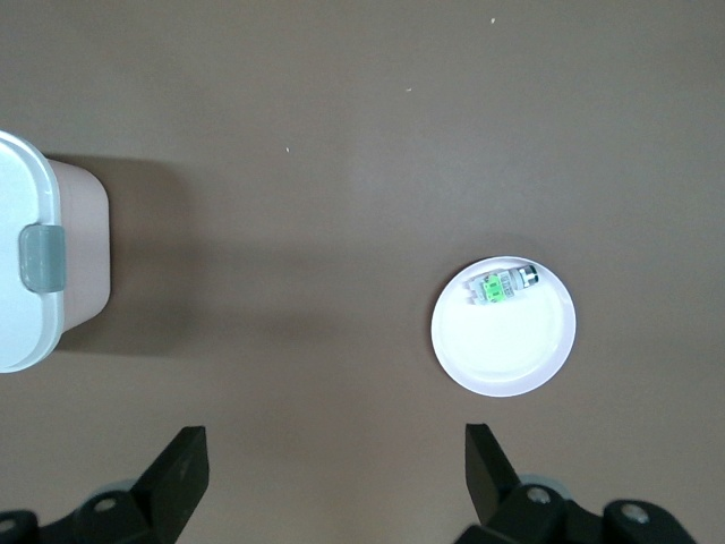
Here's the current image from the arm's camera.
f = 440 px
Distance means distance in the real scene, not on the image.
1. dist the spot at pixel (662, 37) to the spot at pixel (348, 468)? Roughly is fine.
68 centimeters
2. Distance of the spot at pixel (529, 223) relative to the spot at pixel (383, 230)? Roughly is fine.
19 centimeters
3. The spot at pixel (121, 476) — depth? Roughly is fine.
61 centimeters
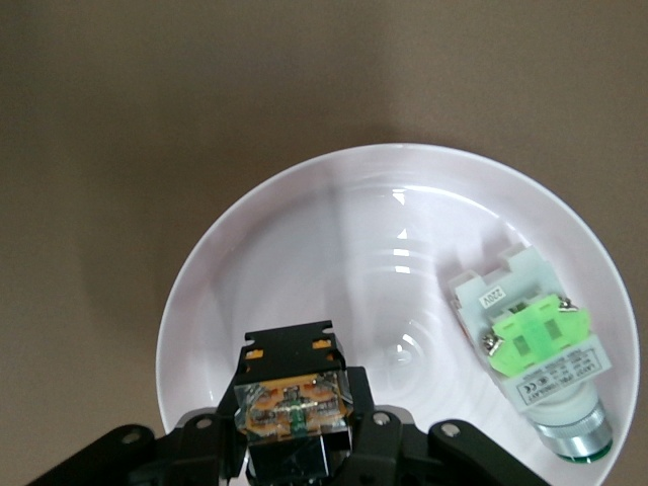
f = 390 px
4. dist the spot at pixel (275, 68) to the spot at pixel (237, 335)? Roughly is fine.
11 centimeters
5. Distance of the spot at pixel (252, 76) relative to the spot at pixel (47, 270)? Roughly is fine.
12 centimeters
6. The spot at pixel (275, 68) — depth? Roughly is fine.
15 centimeters
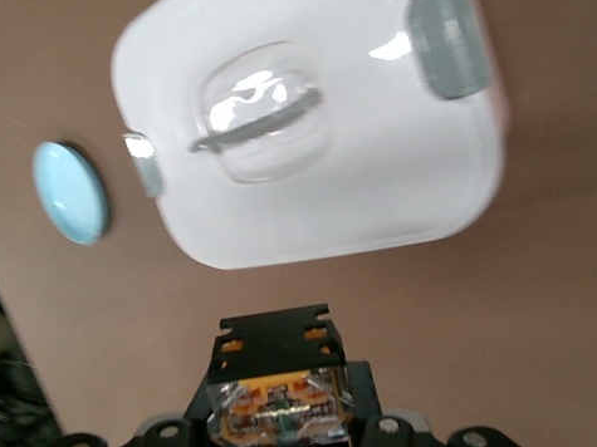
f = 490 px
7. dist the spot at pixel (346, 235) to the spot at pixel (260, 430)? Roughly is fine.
25 centimeters
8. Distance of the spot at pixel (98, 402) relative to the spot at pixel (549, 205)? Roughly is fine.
107 centimeters
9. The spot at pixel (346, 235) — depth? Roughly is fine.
37 centimeters
